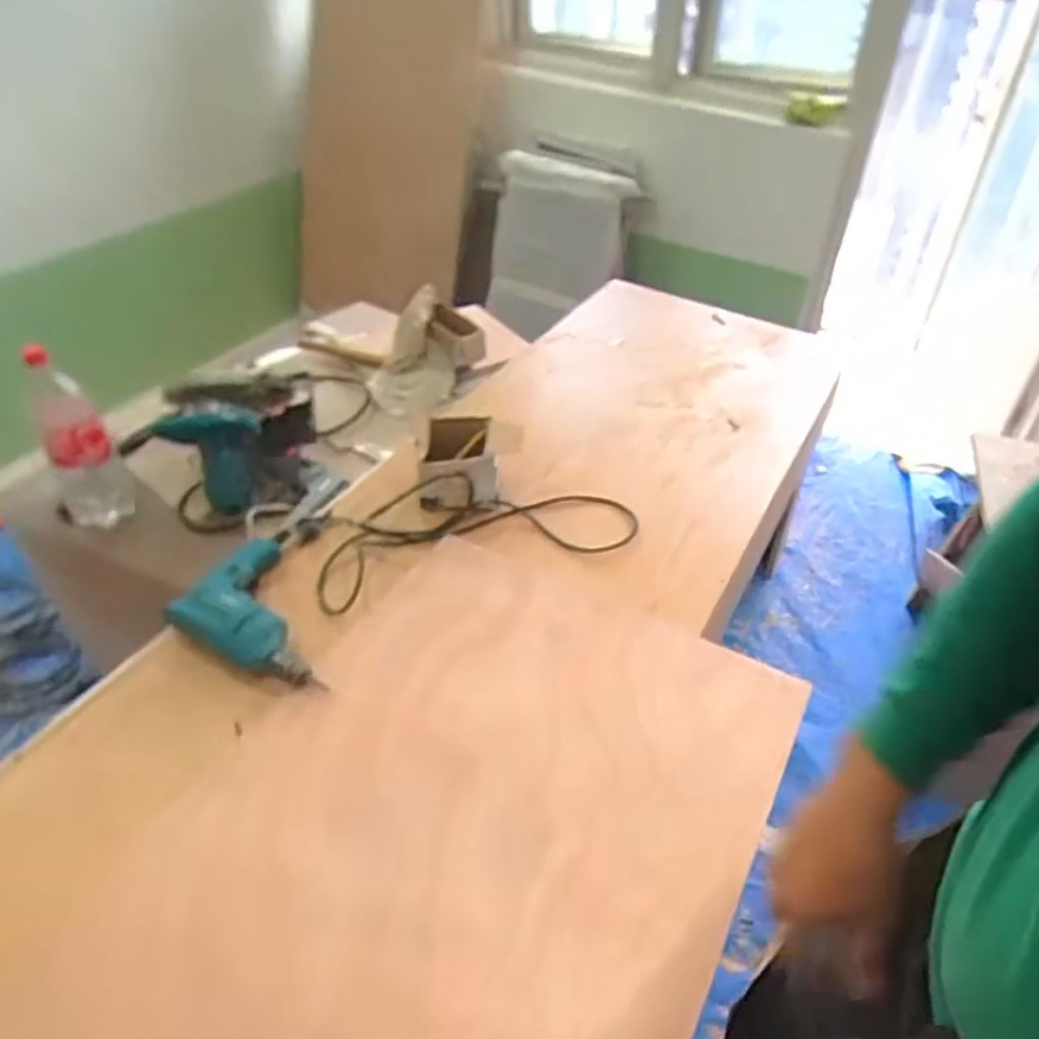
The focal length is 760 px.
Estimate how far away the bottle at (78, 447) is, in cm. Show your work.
Edges: (41, 345), (98, 528)
Real size ≈ 29.2 cm
Apparent size = sqrt((98 - 41)^2 + (528 - 345)^2) = 192 px
Depth = focal length * real size / apparent size = 760 * 29.2 / 192 = 115.6 cm
